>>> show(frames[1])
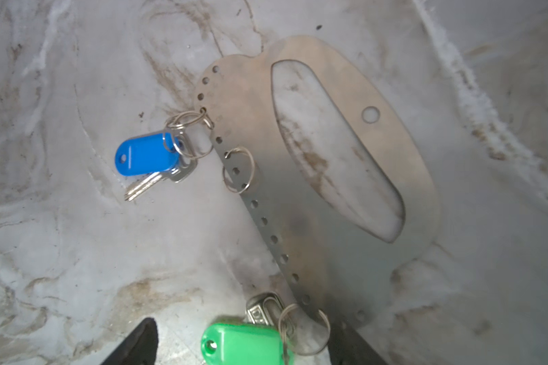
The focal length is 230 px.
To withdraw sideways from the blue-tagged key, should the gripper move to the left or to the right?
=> right
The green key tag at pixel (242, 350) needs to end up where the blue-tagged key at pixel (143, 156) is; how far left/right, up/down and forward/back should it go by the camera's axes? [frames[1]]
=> left by 2.4 in, up by 3.8 in, forward by 1.1 in
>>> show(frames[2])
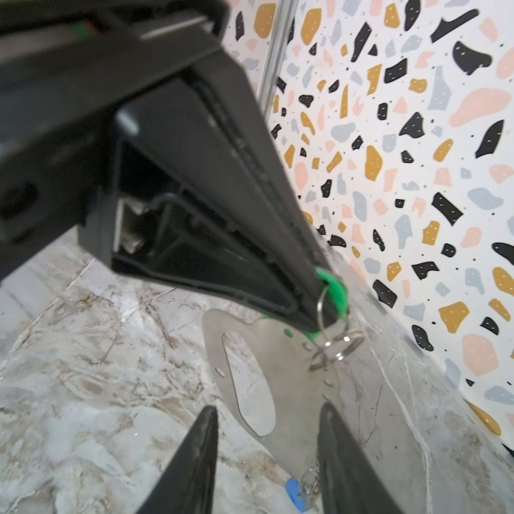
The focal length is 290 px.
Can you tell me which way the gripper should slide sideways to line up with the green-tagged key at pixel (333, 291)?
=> right
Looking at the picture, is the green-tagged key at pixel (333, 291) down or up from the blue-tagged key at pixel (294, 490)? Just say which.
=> up
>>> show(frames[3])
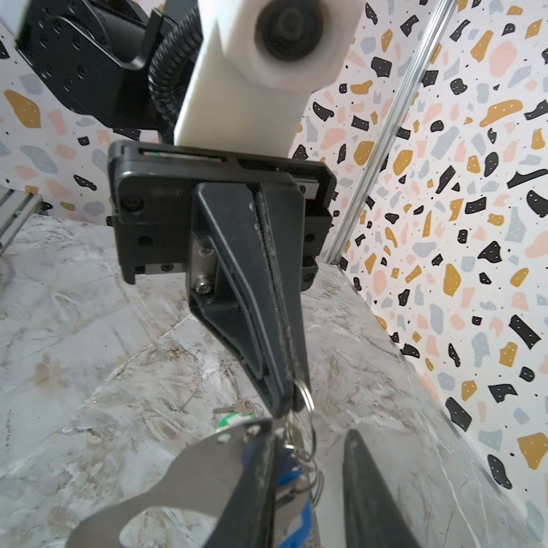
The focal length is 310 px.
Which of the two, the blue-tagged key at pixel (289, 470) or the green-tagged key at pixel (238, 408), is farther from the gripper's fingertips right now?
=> the green-tagged key
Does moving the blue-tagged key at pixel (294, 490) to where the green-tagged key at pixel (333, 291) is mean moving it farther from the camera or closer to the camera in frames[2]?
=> closer
